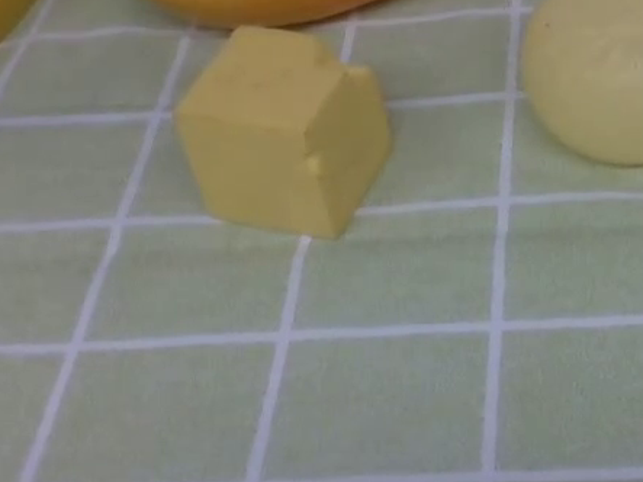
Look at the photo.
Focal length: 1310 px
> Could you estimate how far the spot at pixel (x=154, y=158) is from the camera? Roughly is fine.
36 centimetres
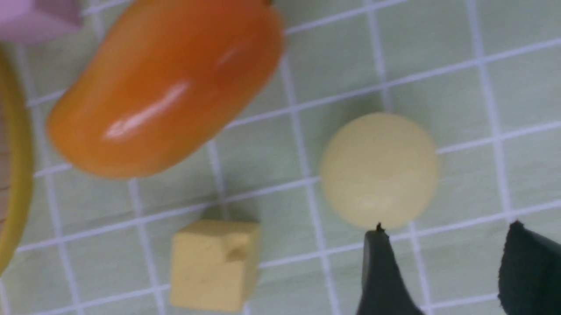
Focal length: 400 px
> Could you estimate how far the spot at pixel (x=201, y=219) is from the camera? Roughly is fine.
22 centimetres
